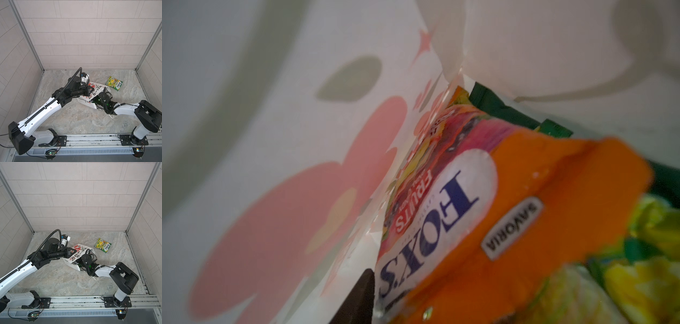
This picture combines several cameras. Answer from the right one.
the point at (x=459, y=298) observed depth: 6.4 cm
